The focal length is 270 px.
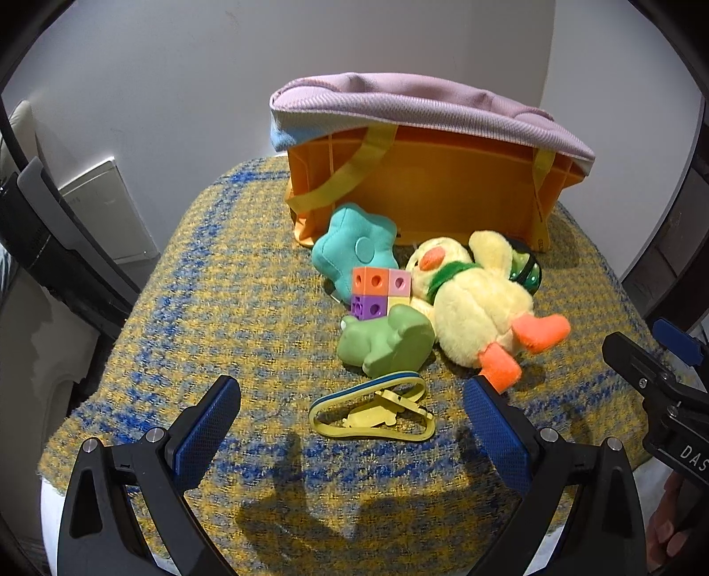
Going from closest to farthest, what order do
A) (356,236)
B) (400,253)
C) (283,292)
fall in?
(356,236) < (283,292) < (400,253)

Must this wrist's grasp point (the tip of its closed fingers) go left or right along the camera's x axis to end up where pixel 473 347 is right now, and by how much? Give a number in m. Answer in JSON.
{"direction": "right", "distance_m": 0.075}

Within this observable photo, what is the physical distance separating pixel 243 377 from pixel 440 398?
0.137 m

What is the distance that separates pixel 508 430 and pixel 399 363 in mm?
94

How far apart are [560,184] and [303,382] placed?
0.283 m

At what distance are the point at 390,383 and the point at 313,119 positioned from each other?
0.174 metres

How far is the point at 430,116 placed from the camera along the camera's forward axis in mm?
147

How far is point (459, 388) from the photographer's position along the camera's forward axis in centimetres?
17.3

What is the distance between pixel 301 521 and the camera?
0.117 metres

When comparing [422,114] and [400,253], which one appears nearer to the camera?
[422,114]

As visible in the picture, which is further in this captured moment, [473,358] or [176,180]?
[176,180]

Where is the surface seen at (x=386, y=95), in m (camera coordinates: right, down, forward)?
(0.024, -0.138, 0.143)

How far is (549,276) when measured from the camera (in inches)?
9.47

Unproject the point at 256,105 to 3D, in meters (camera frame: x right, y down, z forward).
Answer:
(-0.165, -0.342, 0.364)

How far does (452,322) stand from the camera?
0.164 metres

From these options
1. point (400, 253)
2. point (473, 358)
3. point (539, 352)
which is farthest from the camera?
point (400, 253)

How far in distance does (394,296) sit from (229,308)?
0.445 ft

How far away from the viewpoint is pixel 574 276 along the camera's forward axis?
0.792 feet

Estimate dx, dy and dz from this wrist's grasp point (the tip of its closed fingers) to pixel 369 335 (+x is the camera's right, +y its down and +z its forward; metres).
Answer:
(0.011, -0.015, 0.028)

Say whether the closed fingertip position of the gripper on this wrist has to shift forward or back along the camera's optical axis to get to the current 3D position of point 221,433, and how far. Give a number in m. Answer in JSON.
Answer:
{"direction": "back", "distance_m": 0.045}

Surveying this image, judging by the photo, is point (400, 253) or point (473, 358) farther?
point (400, 253)

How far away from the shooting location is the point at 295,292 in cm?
22.5

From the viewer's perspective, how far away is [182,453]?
59mm

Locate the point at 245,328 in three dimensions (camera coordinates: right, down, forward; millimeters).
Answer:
(-83, 21, 203)

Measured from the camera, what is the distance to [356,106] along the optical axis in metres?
0.143

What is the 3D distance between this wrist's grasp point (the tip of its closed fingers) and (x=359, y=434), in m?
0.047

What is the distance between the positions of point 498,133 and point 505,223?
118 mm
